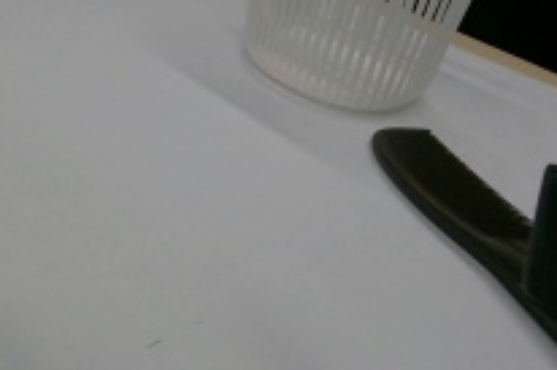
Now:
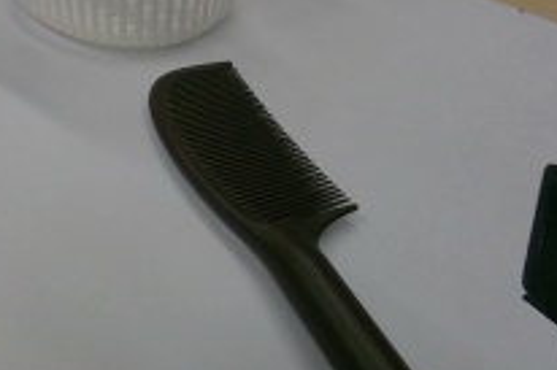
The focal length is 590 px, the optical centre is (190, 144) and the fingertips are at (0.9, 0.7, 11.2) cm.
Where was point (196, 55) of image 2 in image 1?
[398, 121]
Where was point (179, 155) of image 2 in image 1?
[411, 186]
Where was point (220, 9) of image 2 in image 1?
[416, 92]
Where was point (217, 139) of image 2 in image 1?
[437, 179]
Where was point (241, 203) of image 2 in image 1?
[469, 224]
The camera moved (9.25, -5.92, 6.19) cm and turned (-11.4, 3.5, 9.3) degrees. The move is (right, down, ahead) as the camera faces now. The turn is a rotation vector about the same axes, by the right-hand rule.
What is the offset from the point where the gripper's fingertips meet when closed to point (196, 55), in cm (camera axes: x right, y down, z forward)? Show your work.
Same point in image 1: (398, 121)
Lens distortion: small
With the camera's turn undone = (398, 121) rotated by (11.4, -3.5, -9.3) degrees = (348, -28)
Parallax in x = 348 − 196 = 152 px
Pixels from centre = 348 − 190 = 158 px
Depth = (focal length × move right − pixels from centre × move ahead) ÷ parallax = (590 × 9.25 − 158 × 6.19) ÷ 152 = (5457.5 − 978.02) ÷ 152 = 4479.48 ÷ 152 = 29.5 cm
Right of the camera = (x − centre x) × depth ÷ focal length = (196 − 190) × 29.5 ÷ 590 = 0.3 cm
Down from the camera = (y − centre y) × depth ÷ focal length = (55 − 144) × 29.5 ÷ 590 = -4.5 cm
From the fingertips = (right, down, depth) − fingertips = (0.3, -4.5, 29.5) − (0.9, 0.7, 11.2) = (-0.6, -5.2, 18.3) cm
Between the fingers? no
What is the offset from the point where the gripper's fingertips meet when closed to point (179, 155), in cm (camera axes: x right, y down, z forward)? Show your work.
Same point in image 1: (411, 186)
Lens distortion: small
With the camera's turn undone = (411, 186) rotated by (11.4, -3.5, -9.3) degrees = (367, 36)
Parallax in x = 367 − 179 = 188 px
Pixels from centre = 367 − 190 = 177 px
Depth = (focal length × move right − pixels from centre × move ahead) ÷ parallax = (590 × 9.25 − 177 × 6.19) ÷ 188 = (5457.5 − 1095.63) ÷ 188 = 4361.87 ÷ 188 = 23.2 cm
Right of the camera = (x − centre x) × depth ÷ focal length = (179 − 190) × 23.2 ÷ 590 = -0.4 cm
Down from the camera = (y − centre y) × depth ÷ focal length = (155 − 144) × 23.2 ÷ 590 = 0.4 cm
From the fingertips = (right, down, depth) − fingertips = (-0.4, 0.4, 23.2) − (0.9, 0.7, 11.2) = (-1.3, -0.3, 12.0) cm
Between the fingers? no
